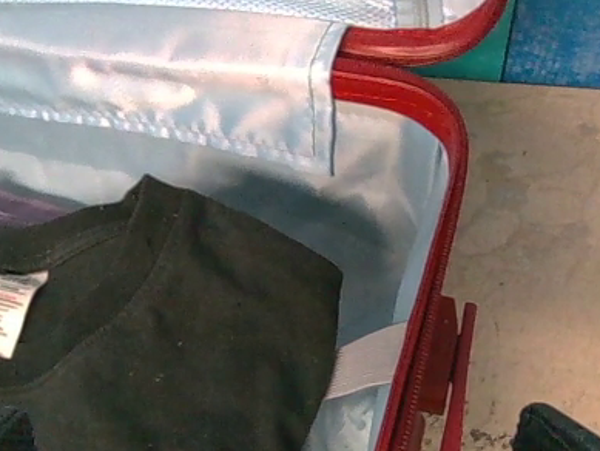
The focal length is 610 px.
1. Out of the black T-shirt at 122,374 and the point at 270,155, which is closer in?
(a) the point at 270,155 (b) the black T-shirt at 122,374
b
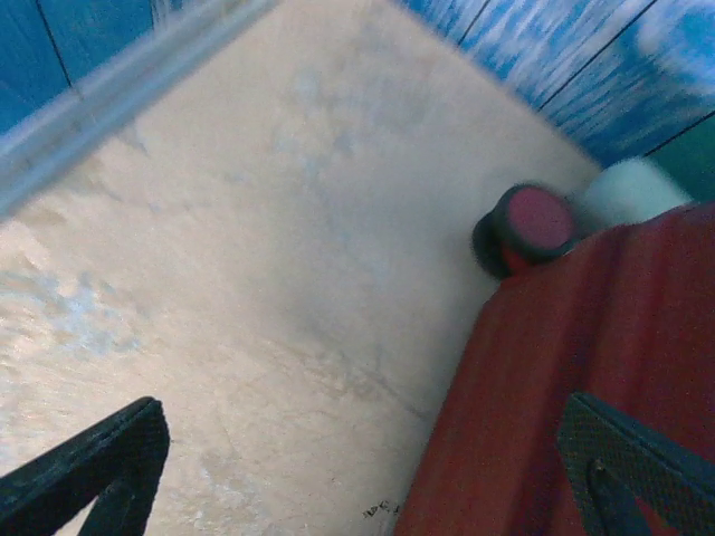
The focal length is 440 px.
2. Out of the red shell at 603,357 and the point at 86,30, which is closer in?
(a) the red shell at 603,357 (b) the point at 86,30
a
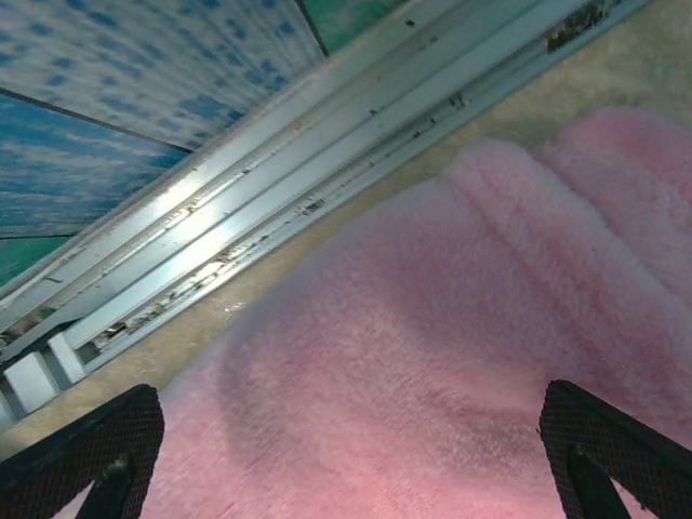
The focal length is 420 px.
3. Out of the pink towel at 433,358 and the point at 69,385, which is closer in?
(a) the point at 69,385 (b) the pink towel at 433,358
b
